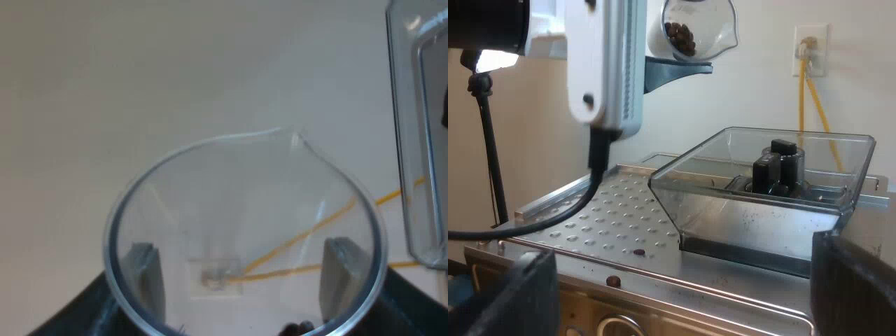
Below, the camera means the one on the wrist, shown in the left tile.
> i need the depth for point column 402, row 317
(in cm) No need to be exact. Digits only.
8
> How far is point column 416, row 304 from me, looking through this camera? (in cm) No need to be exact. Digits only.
8
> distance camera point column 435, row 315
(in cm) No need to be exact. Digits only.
8
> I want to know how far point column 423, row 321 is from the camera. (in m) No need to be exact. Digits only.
0.07
